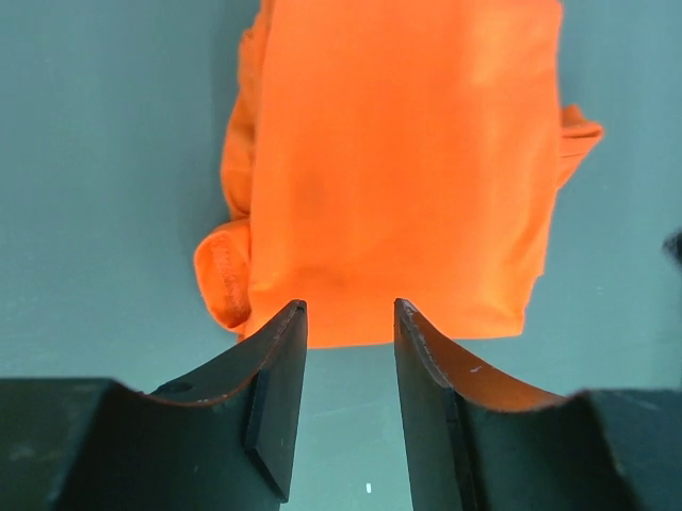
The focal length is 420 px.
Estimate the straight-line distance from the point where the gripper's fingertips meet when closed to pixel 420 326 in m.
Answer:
0.04

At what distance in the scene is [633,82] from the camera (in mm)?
320

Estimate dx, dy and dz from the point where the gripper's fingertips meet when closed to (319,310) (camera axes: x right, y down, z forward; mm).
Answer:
(-15, 9, 69)

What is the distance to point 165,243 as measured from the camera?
0.21m

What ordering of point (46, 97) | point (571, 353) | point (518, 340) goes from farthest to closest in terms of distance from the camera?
point (571, 353), point (518, 340), point (46, 97)

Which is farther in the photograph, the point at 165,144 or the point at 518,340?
the point at 518,340

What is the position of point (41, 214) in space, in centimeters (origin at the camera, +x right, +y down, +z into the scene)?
(-14.3, -2.0, 19.3)

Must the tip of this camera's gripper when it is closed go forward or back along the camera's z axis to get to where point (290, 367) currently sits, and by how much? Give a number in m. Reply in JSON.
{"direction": "back", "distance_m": 0.041}

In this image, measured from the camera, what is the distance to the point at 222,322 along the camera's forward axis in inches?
8.44

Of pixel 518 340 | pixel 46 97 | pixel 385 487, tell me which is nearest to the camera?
pixel 46 97

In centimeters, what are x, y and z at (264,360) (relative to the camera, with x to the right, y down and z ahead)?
(-1.8, 2.2, 9.0)

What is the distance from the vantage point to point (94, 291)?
207mm

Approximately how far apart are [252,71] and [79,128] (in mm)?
85

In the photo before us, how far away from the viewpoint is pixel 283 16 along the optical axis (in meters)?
0.18

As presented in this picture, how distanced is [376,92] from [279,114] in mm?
51

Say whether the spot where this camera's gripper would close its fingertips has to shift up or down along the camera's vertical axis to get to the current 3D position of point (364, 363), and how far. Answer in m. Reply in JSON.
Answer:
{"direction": "down", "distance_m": 0.051}

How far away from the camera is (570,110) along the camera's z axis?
0.28 metres

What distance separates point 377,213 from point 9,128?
0.568 ft

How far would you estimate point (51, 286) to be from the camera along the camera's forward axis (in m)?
0.20

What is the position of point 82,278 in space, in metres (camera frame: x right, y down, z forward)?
(-0.130, 0.011, 0.204)

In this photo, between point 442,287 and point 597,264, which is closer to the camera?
point 442,287

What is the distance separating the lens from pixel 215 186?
0.22 m

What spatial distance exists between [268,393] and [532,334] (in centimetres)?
29.5

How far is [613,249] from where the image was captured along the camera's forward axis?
343mm

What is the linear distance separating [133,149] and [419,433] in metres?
0.19

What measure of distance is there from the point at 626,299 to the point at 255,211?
337 millimetres

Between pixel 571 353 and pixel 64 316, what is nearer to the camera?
pixel 64 316
